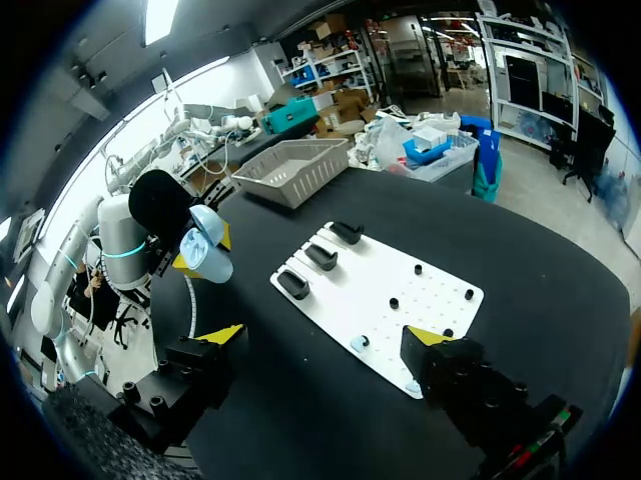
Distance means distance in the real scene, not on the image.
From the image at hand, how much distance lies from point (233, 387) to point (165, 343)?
24.6 centimetres

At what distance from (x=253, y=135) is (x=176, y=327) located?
166.2 cm

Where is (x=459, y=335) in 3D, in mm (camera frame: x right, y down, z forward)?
(157, 99, 196)

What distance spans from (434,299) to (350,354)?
0.417 feet

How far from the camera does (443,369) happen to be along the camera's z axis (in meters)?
0.063

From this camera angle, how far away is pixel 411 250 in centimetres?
31.0

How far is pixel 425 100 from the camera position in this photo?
3.291 meters

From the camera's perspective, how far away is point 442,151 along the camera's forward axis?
2.040 feet

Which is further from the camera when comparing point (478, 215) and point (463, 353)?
point (478, 215)

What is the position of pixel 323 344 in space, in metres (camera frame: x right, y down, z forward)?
(-0.003, 0.123, 0.260)

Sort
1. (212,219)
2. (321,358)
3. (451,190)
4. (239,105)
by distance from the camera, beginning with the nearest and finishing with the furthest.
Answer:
1. (212,219)
2. (321,358)
3. (451,190)
4. (239,105)

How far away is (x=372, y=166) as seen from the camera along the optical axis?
87.7cm

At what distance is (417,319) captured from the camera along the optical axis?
0.231 metres

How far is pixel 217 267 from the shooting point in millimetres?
135

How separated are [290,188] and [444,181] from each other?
0.517m

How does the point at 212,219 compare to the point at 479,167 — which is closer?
the point at 212,219

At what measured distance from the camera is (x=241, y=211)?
599 mm

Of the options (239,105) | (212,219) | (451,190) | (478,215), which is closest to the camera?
(212,219)

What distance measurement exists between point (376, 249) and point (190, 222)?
0.868 ft

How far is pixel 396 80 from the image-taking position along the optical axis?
2.647m

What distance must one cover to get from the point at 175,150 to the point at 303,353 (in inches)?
153.35

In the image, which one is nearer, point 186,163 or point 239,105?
point 186,163

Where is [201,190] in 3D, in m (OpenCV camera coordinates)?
(-1.902, -0.939, 2.772)
